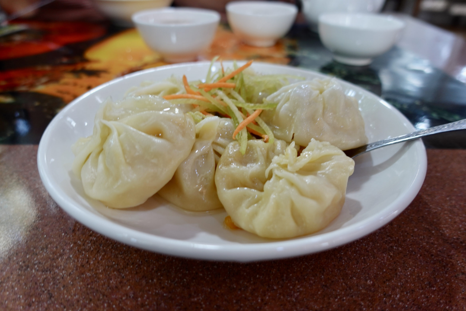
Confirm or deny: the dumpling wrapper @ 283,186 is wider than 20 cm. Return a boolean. false
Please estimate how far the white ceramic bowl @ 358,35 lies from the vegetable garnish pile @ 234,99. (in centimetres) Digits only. 23.3
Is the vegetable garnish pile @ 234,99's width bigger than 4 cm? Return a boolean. true
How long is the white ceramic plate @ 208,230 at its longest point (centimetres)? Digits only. 21.8
